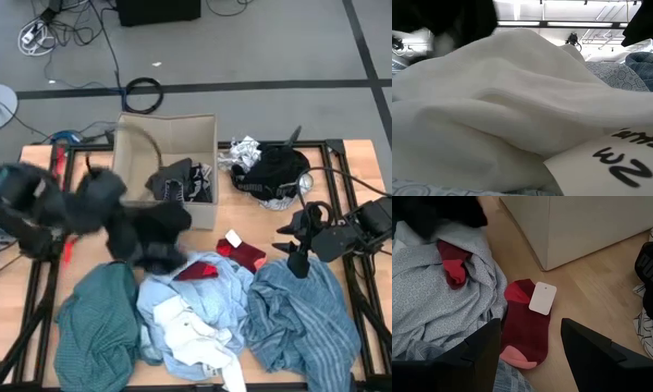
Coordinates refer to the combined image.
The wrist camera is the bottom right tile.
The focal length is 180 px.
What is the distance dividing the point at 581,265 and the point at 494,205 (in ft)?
0.952

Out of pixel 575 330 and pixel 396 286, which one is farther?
pixel 396 286

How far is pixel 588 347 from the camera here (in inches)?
2.93

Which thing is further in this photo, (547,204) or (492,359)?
(547,204)

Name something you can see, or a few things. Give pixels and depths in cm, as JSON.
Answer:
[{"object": "red sock", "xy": [527, 324], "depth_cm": 27.6}]

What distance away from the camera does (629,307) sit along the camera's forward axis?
1.000ft

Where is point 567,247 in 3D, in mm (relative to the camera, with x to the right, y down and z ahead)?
(77, -79, 308)

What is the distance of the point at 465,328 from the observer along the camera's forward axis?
10.02 inches

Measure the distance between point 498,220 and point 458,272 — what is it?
239 millimetres

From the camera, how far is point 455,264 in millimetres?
258

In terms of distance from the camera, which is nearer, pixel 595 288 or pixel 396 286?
pixel 396 286

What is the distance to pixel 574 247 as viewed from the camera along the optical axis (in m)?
0.316

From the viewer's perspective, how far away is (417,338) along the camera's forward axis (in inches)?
9.42

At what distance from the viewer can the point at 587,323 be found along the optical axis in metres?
0.296

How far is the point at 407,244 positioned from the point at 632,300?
42.0 centimetres

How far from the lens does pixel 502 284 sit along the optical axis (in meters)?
0.313

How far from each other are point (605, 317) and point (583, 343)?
24.7 centimetres

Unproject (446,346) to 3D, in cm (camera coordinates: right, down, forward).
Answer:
(-10.7, 7.3, 23.9)
